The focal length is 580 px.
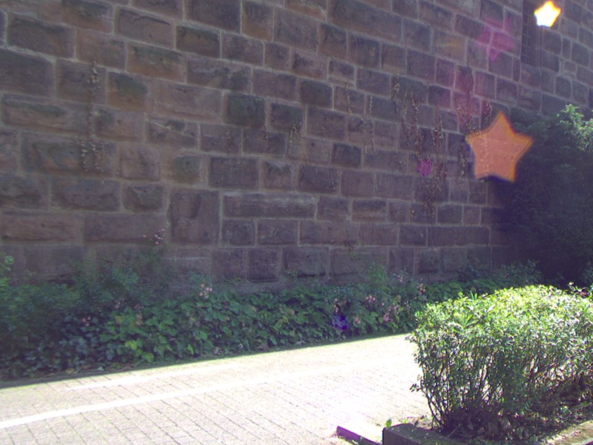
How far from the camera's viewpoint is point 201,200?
7623mm

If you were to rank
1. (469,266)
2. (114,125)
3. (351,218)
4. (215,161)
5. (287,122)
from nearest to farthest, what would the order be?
(114,125)
(215,161)
(287,122)
(351,218)
(469,266)

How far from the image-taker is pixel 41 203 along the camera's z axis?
6.72 metres

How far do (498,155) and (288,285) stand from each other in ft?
16.3

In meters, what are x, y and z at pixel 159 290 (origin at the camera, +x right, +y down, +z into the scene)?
(-1.60, 0.78, 7.22)

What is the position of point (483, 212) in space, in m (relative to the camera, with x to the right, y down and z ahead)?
(3.55, -0.19, 10.70)

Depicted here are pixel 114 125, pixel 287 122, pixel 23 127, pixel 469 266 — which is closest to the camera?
pixel 23 127

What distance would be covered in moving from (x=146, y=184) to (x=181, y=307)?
170 cm

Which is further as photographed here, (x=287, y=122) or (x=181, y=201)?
(x=287, y=122)

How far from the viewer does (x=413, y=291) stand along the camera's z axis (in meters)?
8.09

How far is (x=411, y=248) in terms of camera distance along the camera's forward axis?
9680mm

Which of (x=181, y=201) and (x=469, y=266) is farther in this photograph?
(x=469, y=266)

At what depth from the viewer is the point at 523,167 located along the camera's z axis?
34.2ft

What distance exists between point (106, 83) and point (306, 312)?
11.1ft

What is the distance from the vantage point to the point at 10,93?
652 cm

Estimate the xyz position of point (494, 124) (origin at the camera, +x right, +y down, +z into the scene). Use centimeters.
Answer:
(379, -180, 1079)

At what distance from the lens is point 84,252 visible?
683 centimetres

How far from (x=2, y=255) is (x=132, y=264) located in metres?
1.25

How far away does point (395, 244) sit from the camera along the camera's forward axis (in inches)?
376

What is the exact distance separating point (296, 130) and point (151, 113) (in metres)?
2.03

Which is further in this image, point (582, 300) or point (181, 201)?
point (181, 201)

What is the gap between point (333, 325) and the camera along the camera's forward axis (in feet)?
22.9

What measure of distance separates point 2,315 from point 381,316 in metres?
4.11
